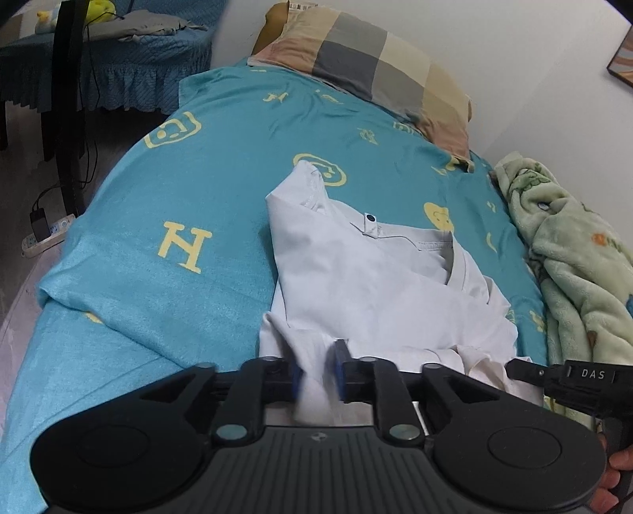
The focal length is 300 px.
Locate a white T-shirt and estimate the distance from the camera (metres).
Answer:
(379,289), 0.225 metres

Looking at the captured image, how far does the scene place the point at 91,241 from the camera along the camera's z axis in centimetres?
18.6

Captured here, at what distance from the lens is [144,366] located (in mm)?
153

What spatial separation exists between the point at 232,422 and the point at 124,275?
169 mm

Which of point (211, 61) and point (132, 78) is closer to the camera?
point (132, 78)

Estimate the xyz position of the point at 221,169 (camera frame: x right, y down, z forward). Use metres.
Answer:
(-0.109, -0.118, 0.300)

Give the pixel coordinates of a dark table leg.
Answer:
[67,103]

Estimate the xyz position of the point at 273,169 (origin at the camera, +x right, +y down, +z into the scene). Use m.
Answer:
(-0.055, -0.127, 0.336)

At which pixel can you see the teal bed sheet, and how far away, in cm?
(190,190), 26.3 cm

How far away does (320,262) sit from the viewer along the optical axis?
0.691 ft

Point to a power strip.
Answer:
(43,237)

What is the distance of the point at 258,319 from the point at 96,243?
149mm

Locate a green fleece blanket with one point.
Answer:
[573,257]

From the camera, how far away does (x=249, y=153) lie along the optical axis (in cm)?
33.6

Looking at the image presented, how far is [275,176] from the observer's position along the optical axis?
329 mm

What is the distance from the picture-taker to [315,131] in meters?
0.443

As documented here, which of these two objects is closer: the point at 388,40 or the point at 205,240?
the point at 205,240

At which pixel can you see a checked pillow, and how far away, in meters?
(375, 67), 0.688 meters

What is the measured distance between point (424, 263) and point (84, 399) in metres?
0.335

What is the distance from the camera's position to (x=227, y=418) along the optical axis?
65mm

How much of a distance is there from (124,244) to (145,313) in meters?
0.068

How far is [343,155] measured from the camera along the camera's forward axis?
42.9cm

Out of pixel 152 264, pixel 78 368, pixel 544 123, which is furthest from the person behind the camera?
pixel 544 123
